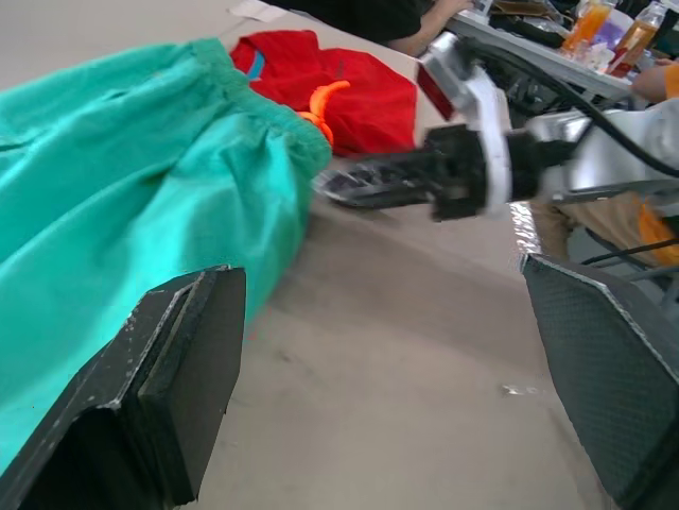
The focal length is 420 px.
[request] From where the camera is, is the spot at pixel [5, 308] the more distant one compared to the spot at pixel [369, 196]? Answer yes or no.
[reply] No
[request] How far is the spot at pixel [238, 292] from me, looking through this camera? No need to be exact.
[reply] 93 millimeters
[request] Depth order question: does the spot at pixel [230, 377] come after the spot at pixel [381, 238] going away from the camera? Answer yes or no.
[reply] No
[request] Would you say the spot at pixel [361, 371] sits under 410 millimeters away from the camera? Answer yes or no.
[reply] Yes
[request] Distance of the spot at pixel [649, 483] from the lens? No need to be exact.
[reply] 60 millimeters
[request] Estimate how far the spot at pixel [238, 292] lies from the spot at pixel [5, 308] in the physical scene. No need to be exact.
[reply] 129 millimeters
